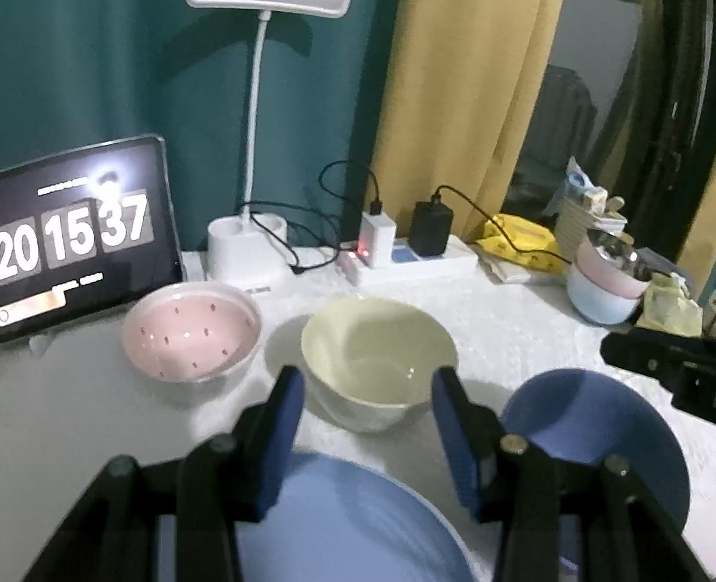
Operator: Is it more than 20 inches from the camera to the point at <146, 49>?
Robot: No.
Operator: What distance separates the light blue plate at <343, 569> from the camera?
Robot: The light blue plate at <343, 569> lies at roughly 6.7 inches from the camera.
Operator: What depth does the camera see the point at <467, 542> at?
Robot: The distance from the camera to the point at <467, 542> comes out to 7.7 inches.
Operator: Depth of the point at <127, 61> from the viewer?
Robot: The camera is separated from the point at <127, 61> by 10.8 inches.
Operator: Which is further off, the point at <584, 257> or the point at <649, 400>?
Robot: Of the point at <584, 257> and the point at <649, 400>, the more remote from the camera is the point at <584, 257>.
